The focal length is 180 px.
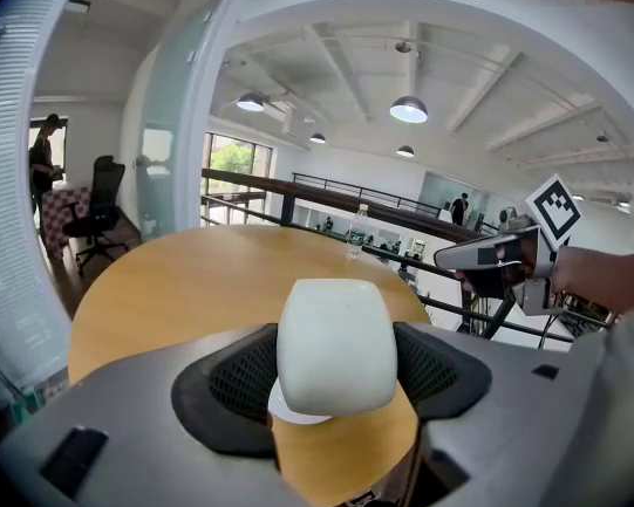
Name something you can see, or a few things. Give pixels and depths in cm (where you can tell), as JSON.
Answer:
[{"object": "white round dish", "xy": [287, 410]}, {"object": "cup", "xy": [338, 342], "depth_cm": 6.7}]

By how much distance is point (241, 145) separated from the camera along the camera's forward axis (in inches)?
198.35

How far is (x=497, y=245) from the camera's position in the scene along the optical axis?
149 millimetres

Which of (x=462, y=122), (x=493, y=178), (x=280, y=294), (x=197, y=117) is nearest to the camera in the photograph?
(x=280, y=294)

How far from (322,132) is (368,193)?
295.1cm

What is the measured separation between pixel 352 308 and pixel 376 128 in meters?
7.053

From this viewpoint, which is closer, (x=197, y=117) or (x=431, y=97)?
(x=197, y=117)

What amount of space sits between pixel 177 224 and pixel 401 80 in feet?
16.222

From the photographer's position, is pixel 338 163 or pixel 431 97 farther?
pixel 338 163

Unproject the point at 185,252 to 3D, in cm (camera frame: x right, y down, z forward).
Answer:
(-46.5, 0.3, 55.7)

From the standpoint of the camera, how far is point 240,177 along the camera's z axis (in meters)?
1.090

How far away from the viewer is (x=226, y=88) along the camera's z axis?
118.29 inches

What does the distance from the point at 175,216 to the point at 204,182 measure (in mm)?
4508

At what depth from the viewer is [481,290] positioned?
0.192 m

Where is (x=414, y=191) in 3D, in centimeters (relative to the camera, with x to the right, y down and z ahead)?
(346.3, -220.0, 549.8)

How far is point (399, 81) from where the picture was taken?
106.74 inches

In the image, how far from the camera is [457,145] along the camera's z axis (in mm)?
4341

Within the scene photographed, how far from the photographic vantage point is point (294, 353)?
0.068 metres
